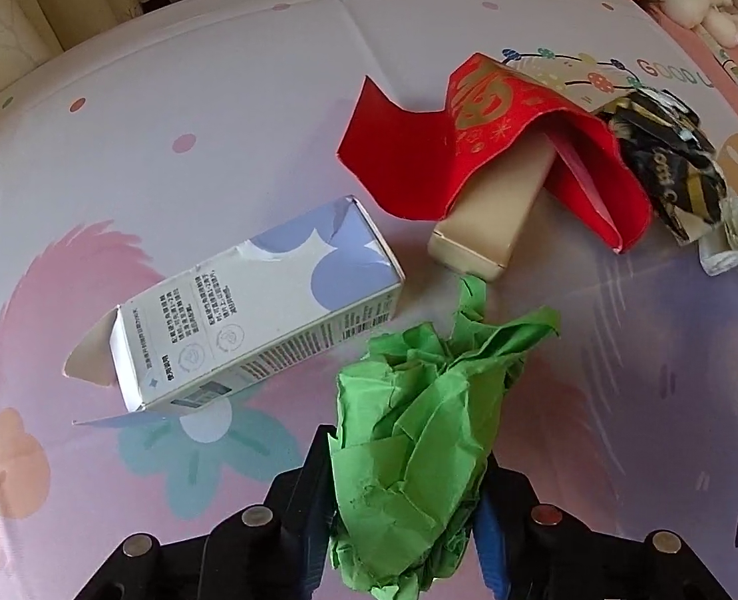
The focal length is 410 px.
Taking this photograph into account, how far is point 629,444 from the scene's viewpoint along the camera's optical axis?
0.13 m

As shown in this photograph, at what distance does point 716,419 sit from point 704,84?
306mm

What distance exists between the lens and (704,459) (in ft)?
0.42

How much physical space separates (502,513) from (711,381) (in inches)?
6.01

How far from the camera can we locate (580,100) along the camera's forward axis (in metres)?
0.20

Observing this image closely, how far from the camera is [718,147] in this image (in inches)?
7.96

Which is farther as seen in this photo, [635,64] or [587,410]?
[635,64]

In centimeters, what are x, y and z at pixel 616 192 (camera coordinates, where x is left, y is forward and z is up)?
(-7.7, 10.9, 3.6)

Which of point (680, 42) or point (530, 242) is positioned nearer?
point (530, 242)

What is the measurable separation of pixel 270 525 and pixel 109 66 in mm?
299

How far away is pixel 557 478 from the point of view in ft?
0.41

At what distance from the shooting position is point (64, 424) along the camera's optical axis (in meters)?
0.13

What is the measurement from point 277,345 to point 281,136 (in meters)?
0.11

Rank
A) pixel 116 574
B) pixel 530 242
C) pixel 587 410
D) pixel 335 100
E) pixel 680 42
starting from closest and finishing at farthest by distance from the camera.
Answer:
pixel 116 574, pixel 587 410, pixel 530 242, pixel 335 100, pixel 680 42

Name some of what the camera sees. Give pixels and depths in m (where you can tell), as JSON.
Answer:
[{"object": "beige box", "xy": [487, 216], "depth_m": 0.124}, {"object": "crumpled green paper", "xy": [419, 416], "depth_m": 0.077}, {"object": "patterned bed sheet", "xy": [48, 161]}, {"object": "red paper bag", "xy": [507, 136], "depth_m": 0.105}]

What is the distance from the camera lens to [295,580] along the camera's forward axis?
2.38 inches

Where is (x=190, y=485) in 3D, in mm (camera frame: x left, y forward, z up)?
(64, 124, -63)

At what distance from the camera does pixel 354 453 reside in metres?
0.08
